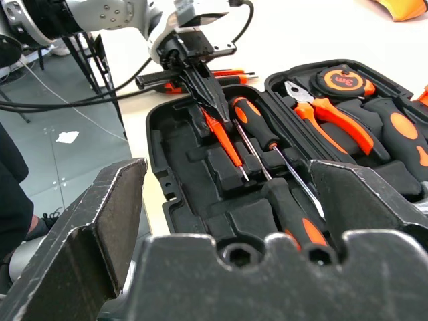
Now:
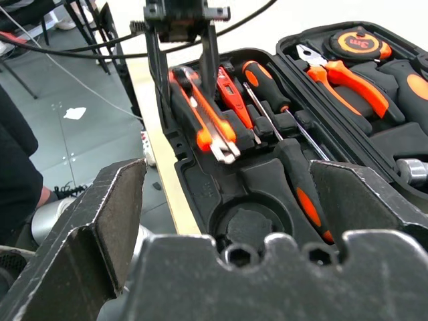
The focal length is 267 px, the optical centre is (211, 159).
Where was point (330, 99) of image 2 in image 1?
[317, 137]
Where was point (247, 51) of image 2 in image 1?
[236, 88]
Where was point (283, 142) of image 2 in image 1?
[271, 181]
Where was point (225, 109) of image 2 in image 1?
[214, 146]
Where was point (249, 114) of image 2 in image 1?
[238, 151]
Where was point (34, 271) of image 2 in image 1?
on the gripper
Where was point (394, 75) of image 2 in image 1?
[379, 113]
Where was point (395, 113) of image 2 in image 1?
[380, 151]
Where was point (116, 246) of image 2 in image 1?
on the gripper
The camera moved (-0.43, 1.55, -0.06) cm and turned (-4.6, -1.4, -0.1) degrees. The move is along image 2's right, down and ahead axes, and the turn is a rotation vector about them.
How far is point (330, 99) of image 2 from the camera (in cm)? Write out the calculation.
Same point in image 1: (317, 137)
Lens distortion: small
With the camera's turn undone = (317, 137) rotated by (4.6, 1.4, 0.1) degrees = (326, 115)
Disparity in y = 115 − 99 = 16 px
Pixels from centre = 115 − 159 = -44 px
Depth = (focal length × move down − pixels from centre × move ahead) / disparity = (267 × 1.55 − (-44) × (-0.06)) / 16 = (413.85 − 2.64) / 16 = 411.21 / 16 = 25.7 cm
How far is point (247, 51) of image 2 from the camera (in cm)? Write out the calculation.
Same point in image 1: (236, 88)
Lens distortion: small
With the camera's turn undone = (236, 88) rotated by (4.6, 1.4, 0.1) degrees = (243, 64)
Disparity in y = 64 − 51 = 13 px
Pixels from centre = 64 − 159 = -95 px
Depth = (focal length × move down − pixels from centre × move ahead) / disparity = (267 × 1.55 − (-95) × (-0.06)) / 13 = (413.85 − 5.7) / 13 = 408.15 / 13 = 31.4 cm
